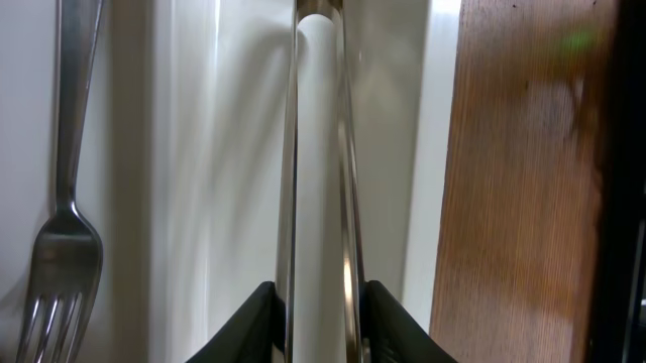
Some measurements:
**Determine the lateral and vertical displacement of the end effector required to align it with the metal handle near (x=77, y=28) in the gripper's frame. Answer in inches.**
left by 4.1, up by 2.8

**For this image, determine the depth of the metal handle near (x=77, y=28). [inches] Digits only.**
5.4

